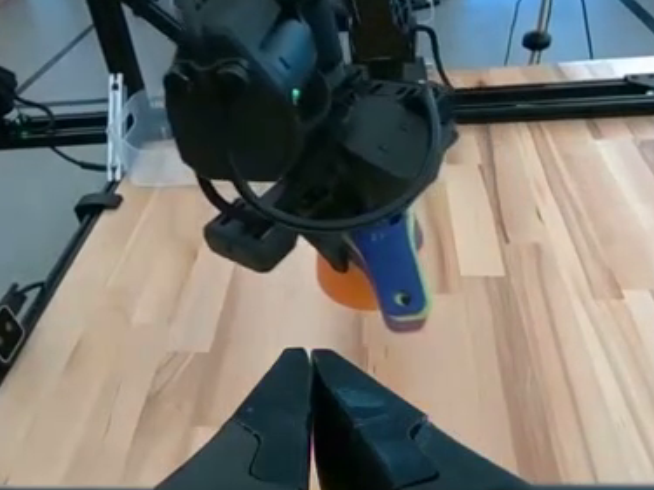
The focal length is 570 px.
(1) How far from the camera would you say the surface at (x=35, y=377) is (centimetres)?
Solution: 49.4 centimetres
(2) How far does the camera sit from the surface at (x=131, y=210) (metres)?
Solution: 0.700 metres
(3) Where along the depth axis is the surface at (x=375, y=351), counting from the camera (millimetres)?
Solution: 504 millimetres
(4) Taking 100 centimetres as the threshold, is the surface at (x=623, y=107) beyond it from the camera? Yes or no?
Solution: no
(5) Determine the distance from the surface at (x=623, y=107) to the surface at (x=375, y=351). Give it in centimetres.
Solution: 53.0 centimetres
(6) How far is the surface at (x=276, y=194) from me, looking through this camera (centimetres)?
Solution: 34.6 centimetres
